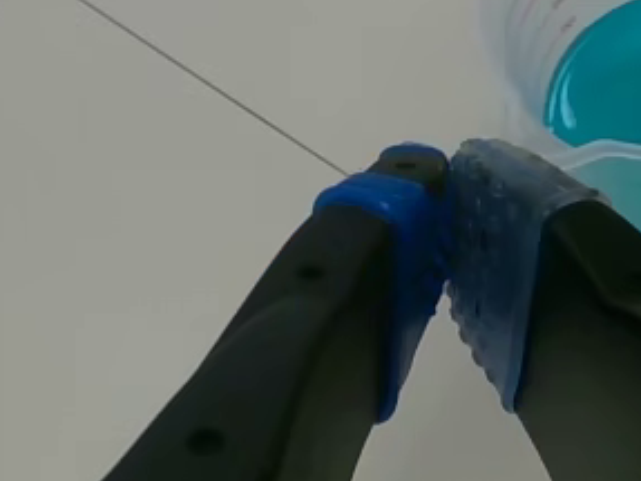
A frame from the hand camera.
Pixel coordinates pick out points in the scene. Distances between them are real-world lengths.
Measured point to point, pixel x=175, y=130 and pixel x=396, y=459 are 0.16 m apart.
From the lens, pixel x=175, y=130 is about 0.36 m away.
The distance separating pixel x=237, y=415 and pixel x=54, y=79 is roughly 0.36 m.
